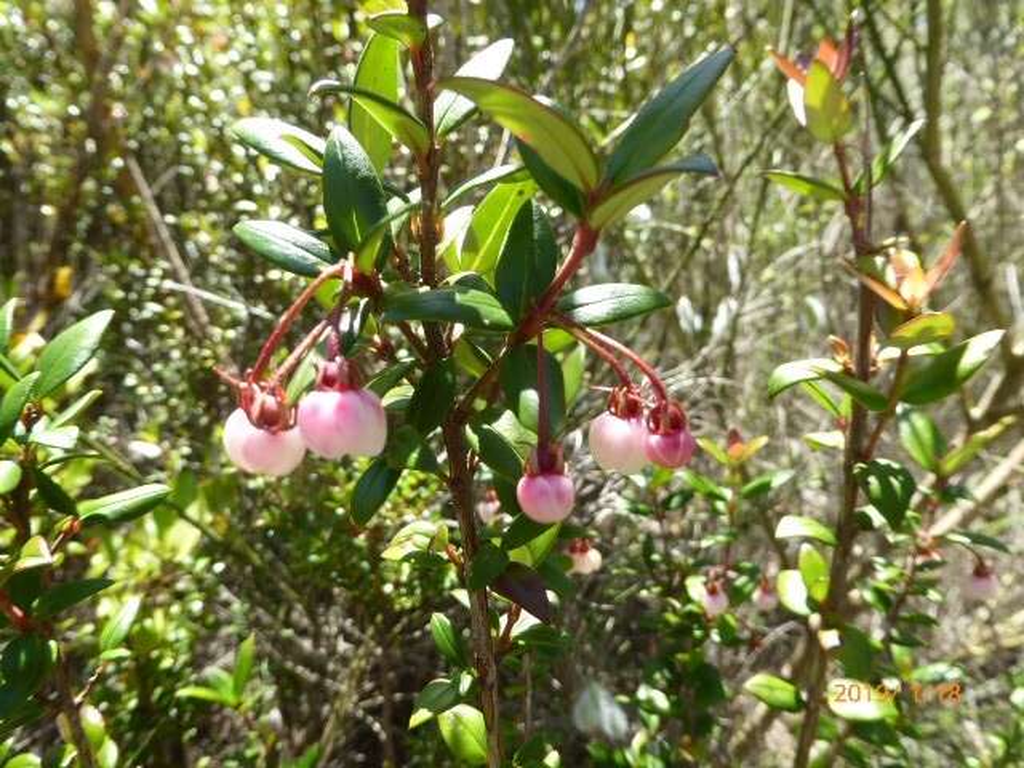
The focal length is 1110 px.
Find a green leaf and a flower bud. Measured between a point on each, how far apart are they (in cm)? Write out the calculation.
Green leaf: at (533, 127), depth ≈ 13.4 cm
Flower bud: at (341, 416), depth ≈ 13.9 cm
Difference across the image ≈ 4.2 cm
Depth difference = 13.9 - 13.4 = 0.5 cm
Total distance = √(difference across the image² + depth difference²) = √(4.2² + 0.5²) = 4.2 cm
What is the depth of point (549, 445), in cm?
14.9
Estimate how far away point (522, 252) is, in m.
0.15
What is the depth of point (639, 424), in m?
0.16
